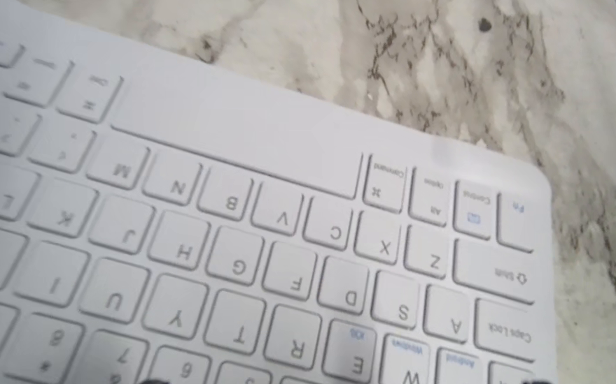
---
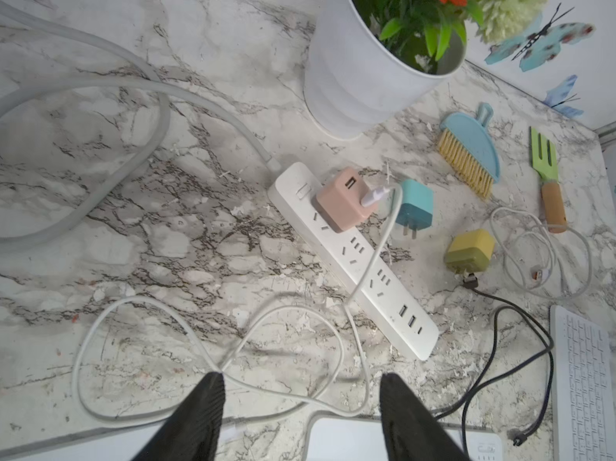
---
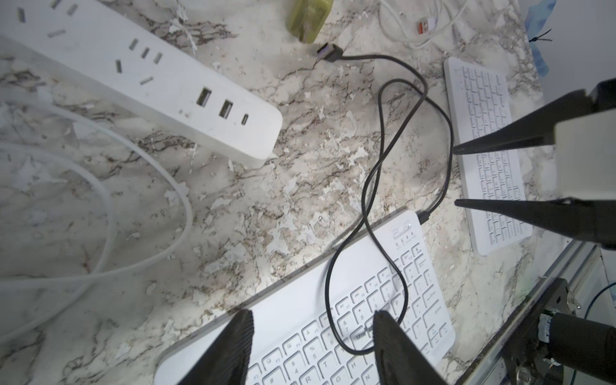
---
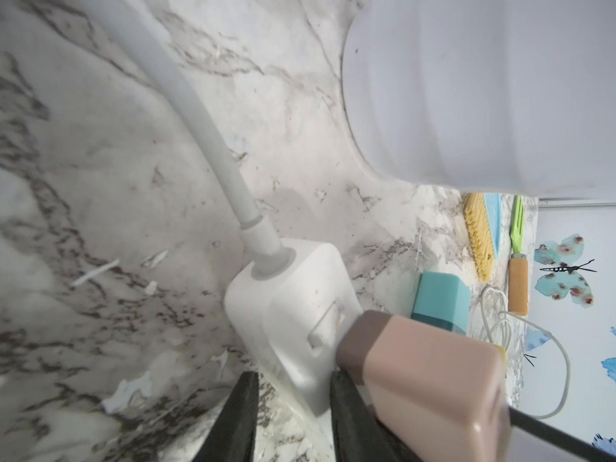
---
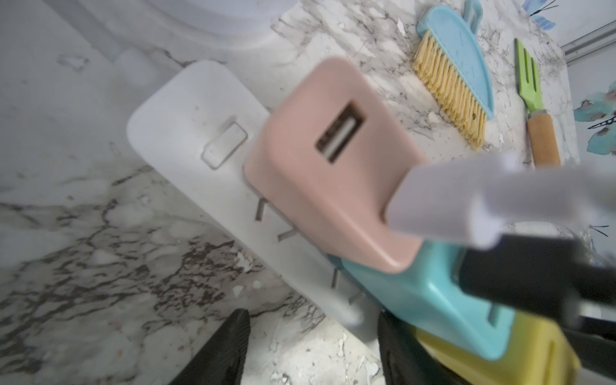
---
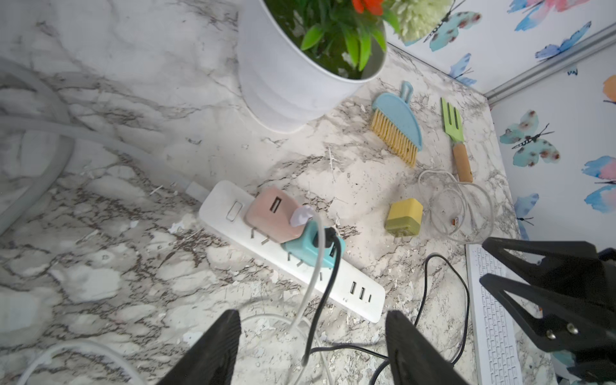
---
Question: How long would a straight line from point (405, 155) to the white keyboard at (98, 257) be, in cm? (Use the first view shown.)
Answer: Estimated: 10.6 centimetres.

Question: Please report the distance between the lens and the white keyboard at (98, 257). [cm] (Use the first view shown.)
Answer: I'd estimate 14.5 centimetres.

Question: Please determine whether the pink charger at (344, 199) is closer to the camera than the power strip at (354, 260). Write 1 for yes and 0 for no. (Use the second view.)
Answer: 1

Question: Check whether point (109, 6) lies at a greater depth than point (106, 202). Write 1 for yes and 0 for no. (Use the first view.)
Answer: 1

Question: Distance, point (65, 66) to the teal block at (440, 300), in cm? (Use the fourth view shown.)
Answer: Straight line: 21.9 centimetres.

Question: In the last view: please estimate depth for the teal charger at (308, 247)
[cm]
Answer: 17.3 centimetres from the camera.

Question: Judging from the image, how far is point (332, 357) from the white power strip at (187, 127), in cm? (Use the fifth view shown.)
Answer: Just about 12.9 centimetres.

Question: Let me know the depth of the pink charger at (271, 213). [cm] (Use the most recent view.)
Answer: I'd estimate 16.3 centimetres.

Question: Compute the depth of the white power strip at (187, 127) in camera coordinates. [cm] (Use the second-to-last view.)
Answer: It's 9.1 centimetres away.

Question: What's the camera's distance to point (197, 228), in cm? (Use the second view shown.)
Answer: 22.7 centimetres, roughly.

